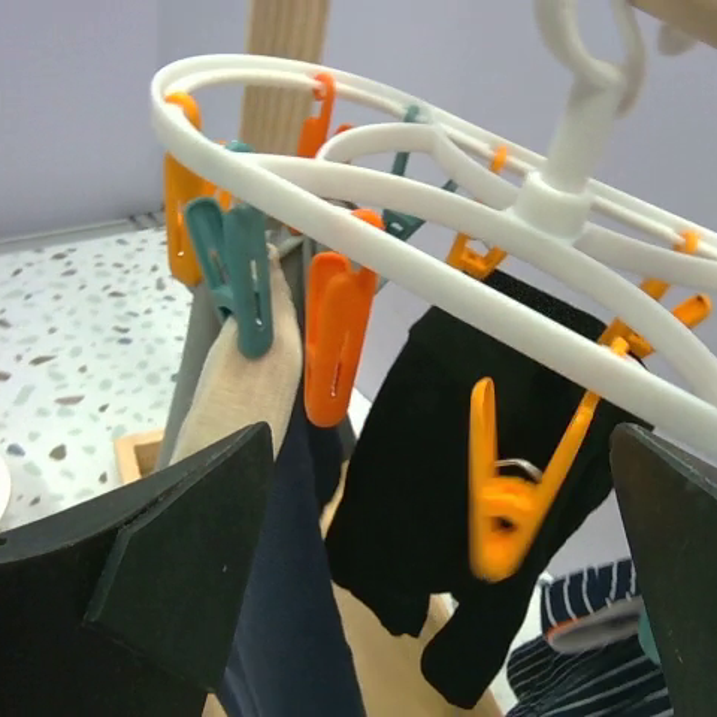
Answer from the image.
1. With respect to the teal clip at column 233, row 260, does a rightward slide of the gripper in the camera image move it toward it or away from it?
Away from it.
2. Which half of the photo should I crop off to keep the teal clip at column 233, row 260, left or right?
Right.
